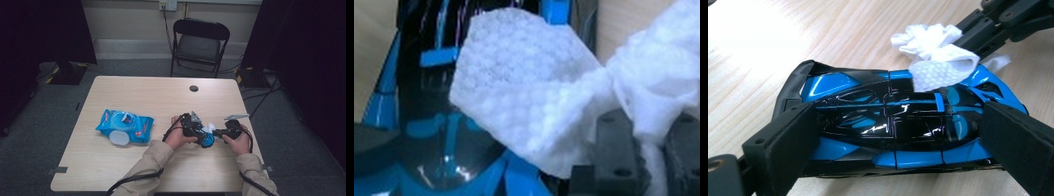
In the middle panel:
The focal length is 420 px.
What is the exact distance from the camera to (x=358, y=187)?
0.376 ft

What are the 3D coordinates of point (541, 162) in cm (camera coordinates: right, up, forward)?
(0.3, -1.3, 8.3)

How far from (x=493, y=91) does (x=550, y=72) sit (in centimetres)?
1.3

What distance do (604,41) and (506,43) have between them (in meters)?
0.055

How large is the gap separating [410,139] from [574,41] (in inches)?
2.09

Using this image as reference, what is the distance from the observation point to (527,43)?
0.093 meters

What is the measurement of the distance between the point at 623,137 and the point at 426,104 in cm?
6.3

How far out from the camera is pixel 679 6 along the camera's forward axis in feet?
0.289

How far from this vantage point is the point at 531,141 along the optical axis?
8.4cm

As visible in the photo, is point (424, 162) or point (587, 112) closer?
point (587, 112)

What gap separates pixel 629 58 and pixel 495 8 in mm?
47

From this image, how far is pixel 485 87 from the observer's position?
90 mm

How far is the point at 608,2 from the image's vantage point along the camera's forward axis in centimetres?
14.6

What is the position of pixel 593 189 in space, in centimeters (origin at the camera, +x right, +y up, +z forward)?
(1.1, -1.6, 7.0)

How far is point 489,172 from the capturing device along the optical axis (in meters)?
0.106

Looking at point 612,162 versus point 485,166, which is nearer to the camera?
point 612,162

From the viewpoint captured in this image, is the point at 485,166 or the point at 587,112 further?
the point at 485,166

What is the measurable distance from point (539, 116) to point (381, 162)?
0.158 feet

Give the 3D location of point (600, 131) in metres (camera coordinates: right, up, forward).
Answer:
(0.014, -0.006, 0.079)

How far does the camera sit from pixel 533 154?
8.3cm

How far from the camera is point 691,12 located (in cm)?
8.5
